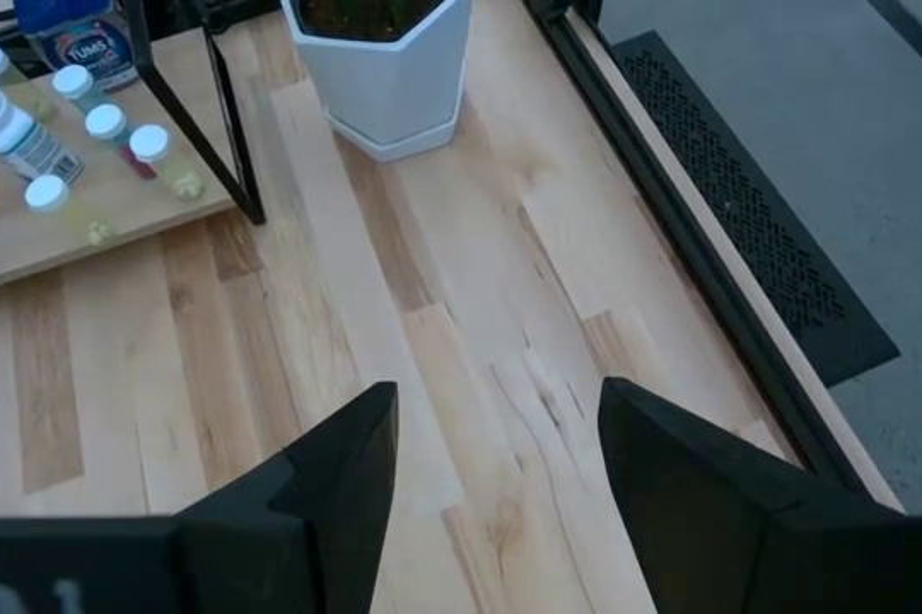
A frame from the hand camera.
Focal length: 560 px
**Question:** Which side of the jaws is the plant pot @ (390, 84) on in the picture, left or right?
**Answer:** Left.

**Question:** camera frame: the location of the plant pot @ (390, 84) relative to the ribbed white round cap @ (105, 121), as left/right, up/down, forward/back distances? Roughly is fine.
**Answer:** Right 20 centimeters, then up 3 centimeters, then forward 1 centimeter.

